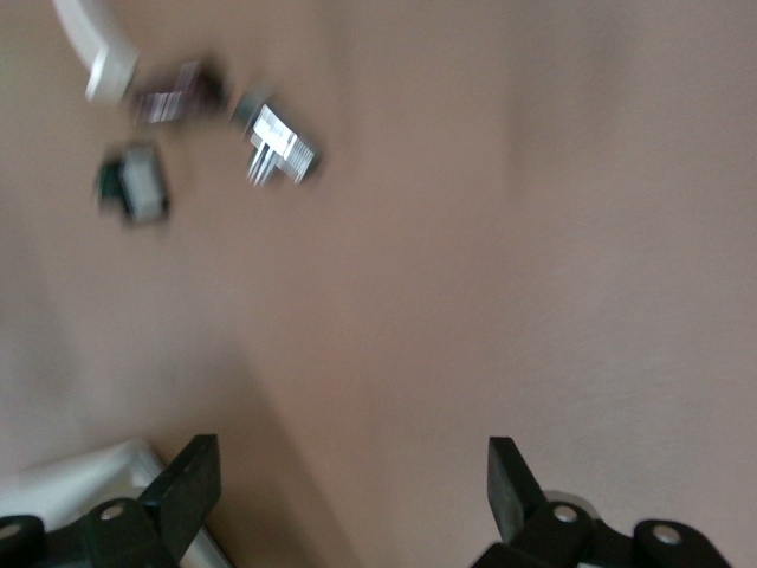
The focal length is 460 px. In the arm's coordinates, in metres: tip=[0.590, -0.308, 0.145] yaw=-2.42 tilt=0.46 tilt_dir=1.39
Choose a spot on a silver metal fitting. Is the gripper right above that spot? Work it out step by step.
Silver metal fitting: at (282, 150)
Going straight down, the gripper lands at: (450, 305)
Error right in the image ≈ -0.107 m
Error up in the image ≈ 0.096 m
Image right, in the arm's axes = (cos(yaw), sin(yaw)) = (cos(-2.42), sin(-2.42)) = (-0.751, -0.661)
Image up, in the arm's axes = (-sin(yaw), cos(yaw)) = (0.661, -0.751)
Move = error right × image right + error up × image up = -0.107 × (-0.751, -0.661) + 0.096 × (0.661, -0.751) = (0.144, -0.001) m
Target = tip + move = (0.590, -0.308) + (0.144, -0.001) = (0.734, -0.309) m
Length of the move = √(0.144² + (-0.001)²) = 0.144 m
Lined up (within 0.02 m)? 0.144 ≥ 0.02, so no
